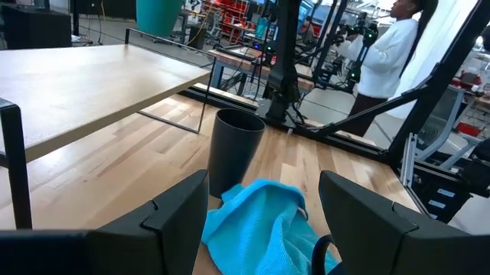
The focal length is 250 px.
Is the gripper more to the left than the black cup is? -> No.
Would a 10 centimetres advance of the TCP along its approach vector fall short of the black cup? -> Yes.
